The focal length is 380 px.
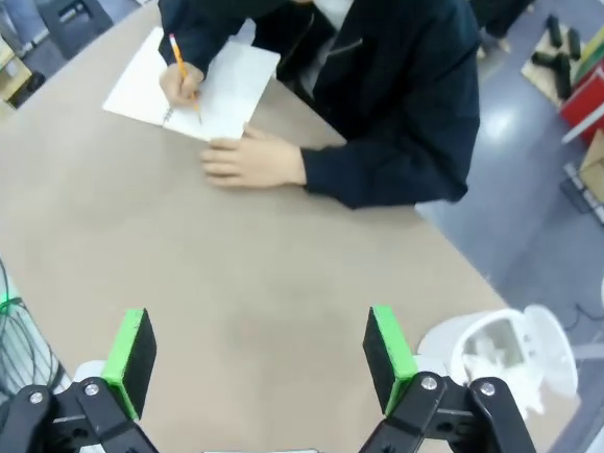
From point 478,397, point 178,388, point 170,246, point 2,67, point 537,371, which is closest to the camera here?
point 478,397

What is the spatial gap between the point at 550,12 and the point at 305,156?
2.627m

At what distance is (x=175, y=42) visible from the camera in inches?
20.41

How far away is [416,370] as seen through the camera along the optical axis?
99mm

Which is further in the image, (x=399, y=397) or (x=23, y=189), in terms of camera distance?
(x=23, y=189)

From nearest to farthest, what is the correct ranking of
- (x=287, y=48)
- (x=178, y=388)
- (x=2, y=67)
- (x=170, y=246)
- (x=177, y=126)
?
(x=178, y=388), (x=170, y=246), (x=177, y=126), (x=287, y=48), (x=2, y=67)

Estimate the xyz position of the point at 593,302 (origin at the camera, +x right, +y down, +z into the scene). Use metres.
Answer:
(1.431, 0.368, 1.449)

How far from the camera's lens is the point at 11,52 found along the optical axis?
4.439 feet

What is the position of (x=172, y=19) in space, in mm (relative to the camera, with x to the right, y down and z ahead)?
(-226, -365, 574)

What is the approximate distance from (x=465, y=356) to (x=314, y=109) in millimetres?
562

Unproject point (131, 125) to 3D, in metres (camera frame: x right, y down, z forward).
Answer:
(-0.299, -0.178, 0.608)

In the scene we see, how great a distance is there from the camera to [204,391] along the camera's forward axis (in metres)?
0.506

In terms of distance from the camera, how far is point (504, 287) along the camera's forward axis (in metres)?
1.452

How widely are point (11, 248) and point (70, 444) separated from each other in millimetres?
656

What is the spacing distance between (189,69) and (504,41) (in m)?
1.983

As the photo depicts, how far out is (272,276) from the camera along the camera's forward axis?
553 mm

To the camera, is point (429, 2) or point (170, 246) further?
point (170, 246)

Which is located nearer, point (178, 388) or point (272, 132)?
point (178, 388)

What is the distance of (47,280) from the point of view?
53.5 centimetres

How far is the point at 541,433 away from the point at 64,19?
270.9 cm

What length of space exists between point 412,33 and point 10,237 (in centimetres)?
74.3

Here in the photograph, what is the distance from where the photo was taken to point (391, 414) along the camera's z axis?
8.4cm

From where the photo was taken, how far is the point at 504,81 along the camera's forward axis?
172.5 cm
